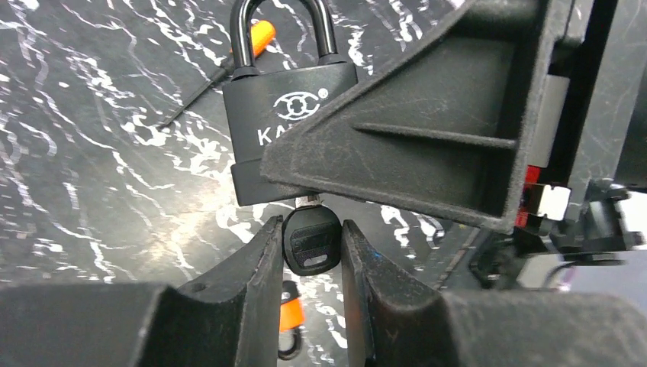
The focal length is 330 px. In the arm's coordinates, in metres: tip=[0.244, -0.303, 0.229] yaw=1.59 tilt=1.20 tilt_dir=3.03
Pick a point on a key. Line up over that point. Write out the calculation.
Key: pixel (310, 225)
Where the gripper would land: (312, 226)
Offset right in the picture ≈ -0.007 m
Offset up in the picture ≈ -0.004 m
Picture right, in the arm's axes = (cos(yaw), sin(yaw)) = (cos(1.59), sin(1.59)) = (-0.019, 1.000)
Picture up, in the arm's axes = (-sin(yaw), cos(yaw)) = (-1.000, -0.019)
Move = offset right × picture right + offset up × picture up = -0.007 × (-0.019, 1.000) + (-0.004) × (-1.000, -0.019) = (0.004, -0.007) m
Goal = tip + move = (0.244, -0.303) + (0.004, -0.007) = (0.248, -0.310) m
Distance to move = √(0.004² + (-0.007)²) = 0.008 m
Lined up to begin with (within 0.02 m)? 0.008 < 0.02, so yes
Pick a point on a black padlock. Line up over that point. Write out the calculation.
Black padlock: pixel (277, 99)
Where the gripper would land: (312, 226)
Offset right in the picture ≈ -0.025 m
Offset up in the picture ≈ 0.039 m
Picture right, in the arm's axes = (cos(yaw), sin(yaw)) = (cos(1.59), sin(1.59)) = (-0.019, 1.000)
Picture up, in the arm's axes = (-sin(yaw), cos(yaw)) = (-1.000, -0.019)
Move = offset right × picture right + offset up × picture up = -0.025 × (-0.019, 1.000) + 0.039 × (-1.000, -0.019) = (-0.039, -0.026) m
Goal = tip + move = (0.244, -0.303) + (-0.039, -0.026) = (0.205, -0.329) m
Distance to move = √((-0.039)² + (-0.026)²) = 0.047 m
Lined up to begin with (within 0.02 m)? 0.047 ≥ 0.02, so no
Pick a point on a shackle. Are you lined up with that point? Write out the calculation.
Shackle: pixel (243, 61)
Where the gripper would land: (312, 226)
Offset right in the picture ≈ -0.038 m
Offset up in the picture ≈ 0.056 m
Picture right, in the arm's axes = (cos(yaw), sin(yaw)) = (cos(1.59), sin(1.59)) = (-0.019, 1.000)
Picture up, in the arm's axes = (-sin(yaw), cos(yaw)) = (-1.000, -0.019)
Move = offset right × picture right + offset up × picture up = -0.038 × (-0.019, 1.000) + 0.056 × (-1.000, -0.019) = (-0.055, -0.039) m
Goal = tip + move = (0.244, -0.303) + (-0.055, -0.039) = (0.189, -0.342) m
Distance to move = √((-0.055)² + (-0.039)²) = 0.067 m
Lined up (within 0.02 m)? 0.067 ≥ 0.02, so no
